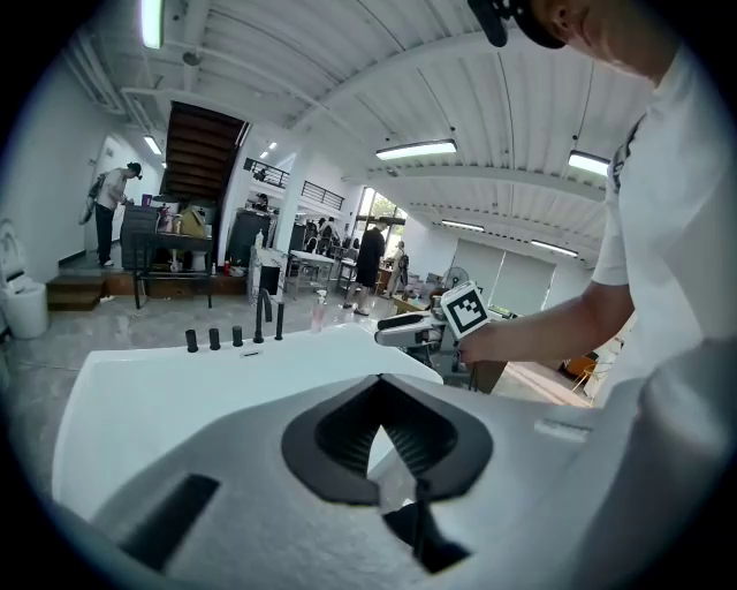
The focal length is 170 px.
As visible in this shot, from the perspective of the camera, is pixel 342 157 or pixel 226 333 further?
pixel 342 157

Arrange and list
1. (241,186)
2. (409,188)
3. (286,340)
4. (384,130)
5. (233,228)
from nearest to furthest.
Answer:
(286,340) → (384,130) → (233,228) → (241,186) → (409,188)

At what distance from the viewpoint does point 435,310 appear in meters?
0.295

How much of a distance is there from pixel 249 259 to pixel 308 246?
4.034 ft

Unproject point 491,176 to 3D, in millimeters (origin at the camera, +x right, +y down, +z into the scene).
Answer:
(1763, -1759, 2054)

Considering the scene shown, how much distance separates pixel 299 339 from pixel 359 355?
341 millimetres

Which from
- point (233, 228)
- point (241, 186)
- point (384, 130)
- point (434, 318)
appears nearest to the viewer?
point (434, 318)

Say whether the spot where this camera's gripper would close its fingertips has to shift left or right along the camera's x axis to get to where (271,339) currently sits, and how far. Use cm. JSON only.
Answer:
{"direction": "left", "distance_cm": 53.5}

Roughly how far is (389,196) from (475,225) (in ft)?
7.860

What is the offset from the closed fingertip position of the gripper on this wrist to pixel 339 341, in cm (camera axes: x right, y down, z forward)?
(-21.6, 23.4, 88.3)

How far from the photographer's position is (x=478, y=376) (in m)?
1.398

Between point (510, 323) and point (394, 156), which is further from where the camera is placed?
point (394, 156)

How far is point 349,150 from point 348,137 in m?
0.415

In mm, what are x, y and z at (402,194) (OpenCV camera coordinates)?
(760, -2692, 4340)

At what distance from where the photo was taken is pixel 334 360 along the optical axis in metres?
0.822

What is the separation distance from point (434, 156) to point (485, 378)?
10.362 ft

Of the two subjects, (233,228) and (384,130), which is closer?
(384,130)

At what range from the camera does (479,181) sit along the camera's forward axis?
255.7cm

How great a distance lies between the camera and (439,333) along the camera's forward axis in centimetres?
27.1

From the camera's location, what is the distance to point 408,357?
3.334ft

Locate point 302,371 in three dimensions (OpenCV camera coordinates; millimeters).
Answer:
(-312, 340, 683)

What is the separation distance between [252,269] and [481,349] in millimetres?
2771

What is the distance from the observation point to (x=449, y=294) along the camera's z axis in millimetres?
265

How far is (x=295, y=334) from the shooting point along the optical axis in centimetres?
91.4

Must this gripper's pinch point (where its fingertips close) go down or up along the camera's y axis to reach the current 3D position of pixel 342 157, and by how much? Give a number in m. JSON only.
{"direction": "up", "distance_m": 2.754}

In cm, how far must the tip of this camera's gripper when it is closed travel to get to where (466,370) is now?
25.1

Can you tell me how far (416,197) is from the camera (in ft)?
14.260
